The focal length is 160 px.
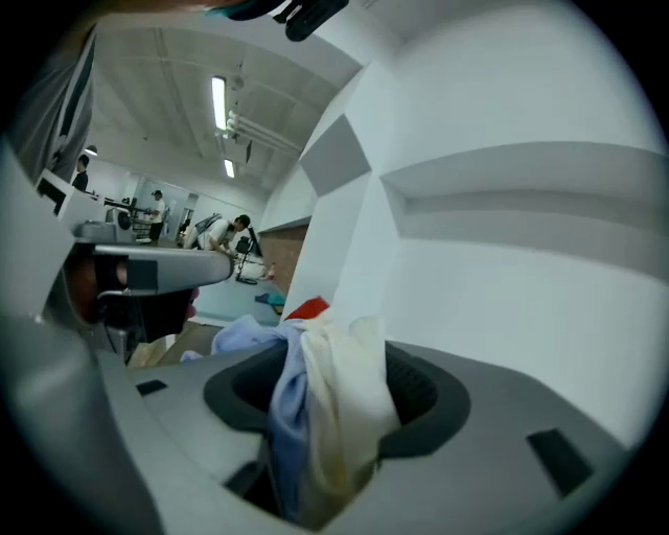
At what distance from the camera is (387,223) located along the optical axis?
476 millimetres

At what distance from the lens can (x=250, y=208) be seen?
476.7 centimetres

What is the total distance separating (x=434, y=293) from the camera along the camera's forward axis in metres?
0.378

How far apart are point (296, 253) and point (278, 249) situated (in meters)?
0.720

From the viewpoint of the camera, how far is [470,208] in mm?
330

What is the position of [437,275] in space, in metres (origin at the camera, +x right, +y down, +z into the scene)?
(0.279, 0.026, 0.382)

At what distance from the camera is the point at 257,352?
0.266 ft

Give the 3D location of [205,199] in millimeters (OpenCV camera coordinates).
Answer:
(-4185, -2177, 4068)

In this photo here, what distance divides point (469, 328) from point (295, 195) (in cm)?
167.3

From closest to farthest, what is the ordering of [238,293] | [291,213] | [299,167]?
[238,293] → [291,213] → [299,167]

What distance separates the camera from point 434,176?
1.119 ft

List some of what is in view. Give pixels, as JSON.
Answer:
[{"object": "cream-and-blue wad", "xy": [336, 418]}]

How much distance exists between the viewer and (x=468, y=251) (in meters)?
0.323

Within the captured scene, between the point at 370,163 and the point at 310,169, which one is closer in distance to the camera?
the point at 370,163

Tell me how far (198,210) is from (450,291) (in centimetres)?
626.1

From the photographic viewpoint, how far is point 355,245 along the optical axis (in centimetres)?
43.1

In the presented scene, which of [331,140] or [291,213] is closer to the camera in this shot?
[331,140]

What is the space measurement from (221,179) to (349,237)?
5.928 m
